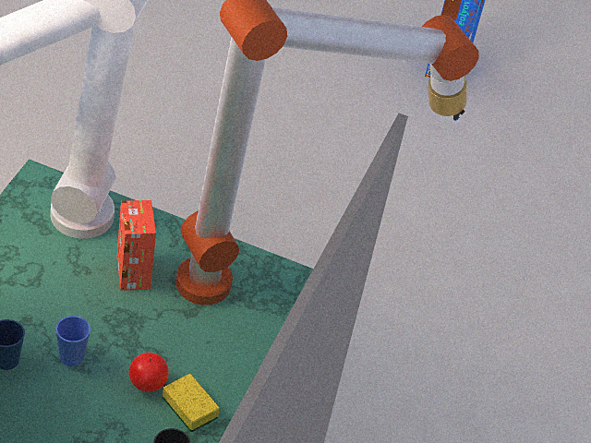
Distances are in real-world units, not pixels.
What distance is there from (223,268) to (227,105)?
435 mm

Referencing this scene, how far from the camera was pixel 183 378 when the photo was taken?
293.5cm

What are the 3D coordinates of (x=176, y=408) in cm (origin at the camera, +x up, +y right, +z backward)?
(-37.0, -23.5, -289.9)

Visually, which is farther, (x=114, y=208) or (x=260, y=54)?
(x=114, y=208)

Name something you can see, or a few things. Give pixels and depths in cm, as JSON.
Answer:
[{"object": "box", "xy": [136, 245], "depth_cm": 302.6}, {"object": "sponge", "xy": [190, 402], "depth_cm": 289.6}]

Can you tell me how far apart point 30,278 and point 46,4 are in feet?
2.088

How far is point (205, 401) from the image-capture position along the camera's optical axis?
2.903 metres

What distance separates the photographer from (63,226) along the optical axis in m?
3.192

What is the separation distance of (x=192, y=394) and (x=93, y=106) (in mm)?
614

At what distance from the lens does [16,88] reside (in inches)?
175.35

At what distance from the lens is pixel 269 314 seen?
313.3 cm

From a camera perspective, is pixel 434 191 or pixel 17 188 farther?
pixel 434 191

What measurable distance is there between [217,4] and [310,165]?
801 millimetres

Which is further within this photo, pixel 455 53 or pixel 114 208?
pixel 114 208

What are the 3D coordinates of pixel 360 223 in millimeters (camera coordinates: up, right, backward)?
(-4, 124, -2785)

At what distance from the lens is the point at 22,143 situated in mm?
4290

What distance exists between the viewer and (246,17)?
2.627 m

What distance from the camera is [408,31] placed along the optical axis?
2.845 m
